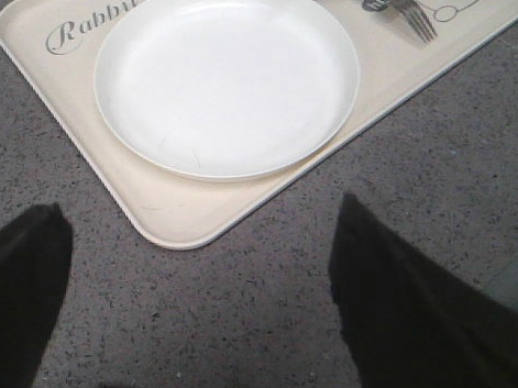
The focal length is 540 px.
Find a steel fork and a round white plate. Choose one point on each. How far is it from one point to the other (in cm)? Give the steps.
Steel fork: pixel (401, 2), depth ≈ 42.5 cm
Round white plate: pixel (228, 77), depth ≈ 39.2 cm
Offset in the image plane ≈ 15.1 cm
Depth offset = 42.5 - 39.2 = 3.3 cm
Straight-line distance = √(offset in the image plane² + depth offset²) = √(15.1² + 3.3²) = 15.5 cm
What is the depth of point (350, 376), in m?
0.274
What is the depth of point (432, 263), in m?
0.088
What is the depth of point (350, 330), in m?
0.105
